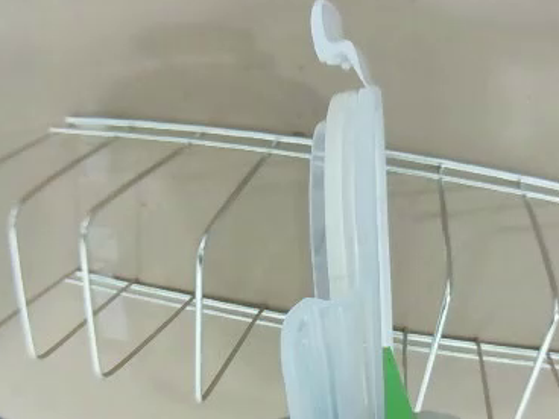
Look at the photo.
- I need to know which is nearer the camera, the lid @ (351,264) or pixel (520,3).
= lid @ (351,264)
- So is pixel (486,390) further from the camera than 40 centimetres, would you say? Return a boolean.
= false
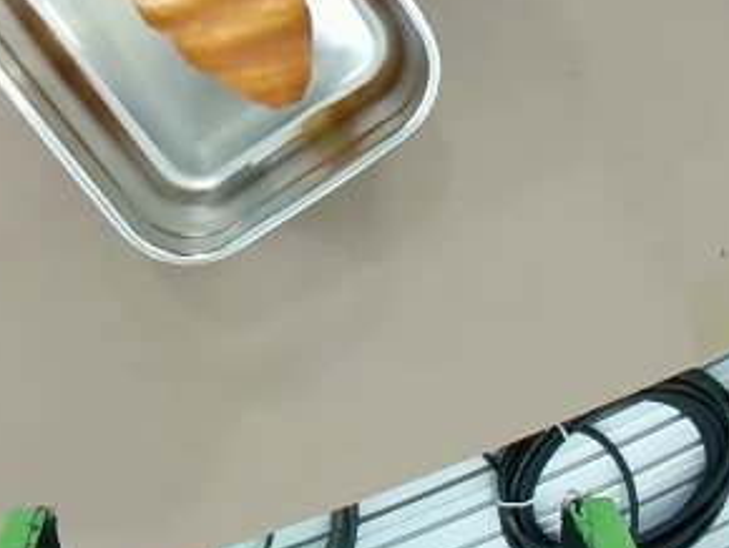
- So is pixel (81,74) further from the camera than 80 centimetres, would you say? Return a boolean.
= false
